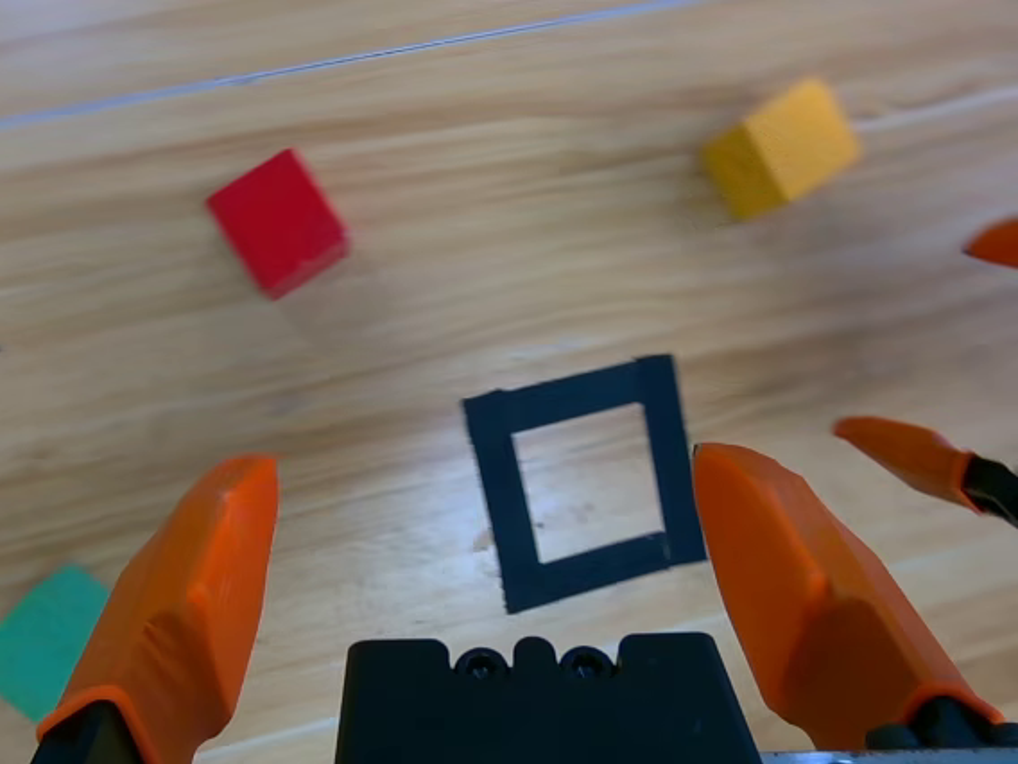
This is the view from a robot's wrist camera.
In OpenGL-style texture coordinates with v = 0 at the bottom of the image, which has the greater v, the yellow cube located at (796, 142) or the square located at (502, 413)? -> the yellow cube
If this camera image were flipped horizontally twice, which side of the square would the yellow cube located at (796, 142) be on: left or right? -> right
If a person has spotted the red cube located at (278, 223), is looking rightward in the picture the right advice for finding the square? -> yes
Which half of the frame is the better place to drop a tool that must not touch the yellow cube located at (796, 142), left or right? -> left
